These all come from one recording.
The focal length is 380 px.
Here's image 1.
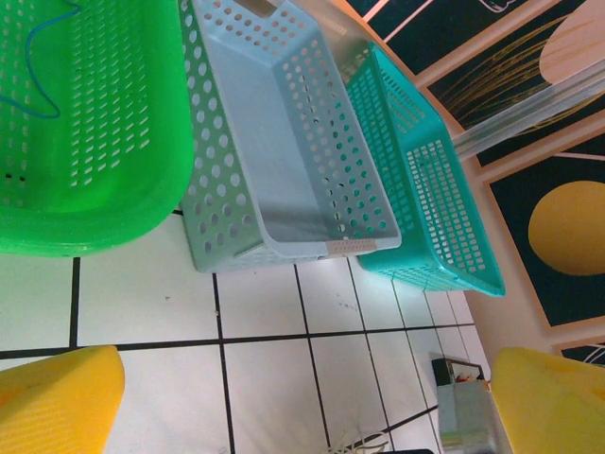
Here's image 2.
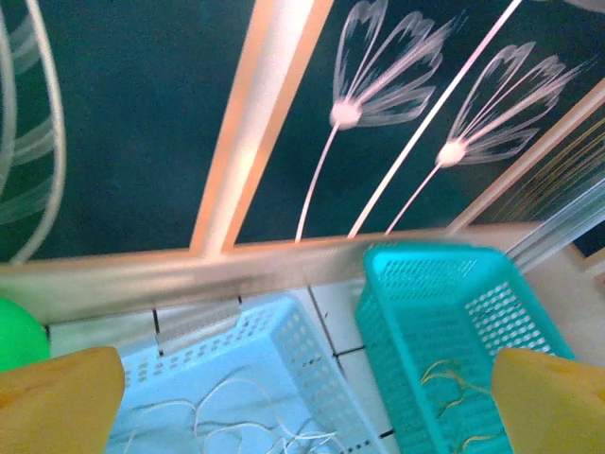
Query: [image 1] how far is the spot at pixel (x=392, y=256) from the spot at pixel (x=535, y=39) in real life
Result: 475 mm
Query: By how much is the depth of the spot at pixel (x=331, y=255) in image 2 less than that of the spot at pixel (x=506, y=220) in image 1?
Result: 309 mm
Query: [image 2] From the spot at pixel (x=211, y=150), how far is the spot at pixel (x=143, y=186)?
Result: 56 mm
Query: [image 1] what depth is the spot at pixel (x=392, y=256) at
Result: 430 mm
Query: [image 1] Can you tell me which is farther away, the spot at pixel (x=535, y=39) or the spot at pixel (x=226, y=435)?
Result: the spot at pixel (x=535, y=39)
